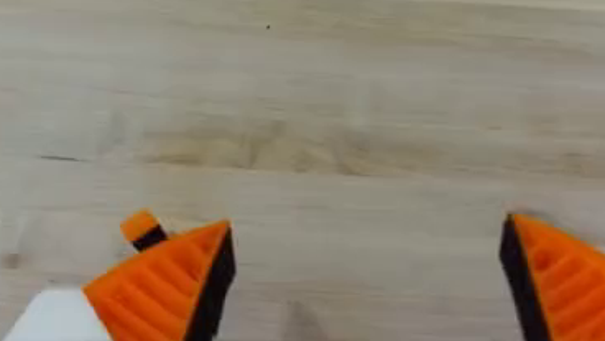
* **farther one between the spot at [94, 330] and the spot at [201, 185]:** The spot at [201, 185].
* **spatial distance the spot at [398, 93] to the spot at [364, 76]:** 3 centimeters.
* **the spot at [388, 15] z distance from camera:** 54 centimeters.
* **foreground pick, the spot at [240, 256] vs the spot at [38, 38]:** The spot at [240, 256].
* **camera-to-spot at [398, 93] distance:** 50 centimeters.
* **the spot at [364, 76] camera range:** 51 centimeters.
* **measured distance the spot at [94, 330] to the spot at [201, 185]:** 31 centimeters.
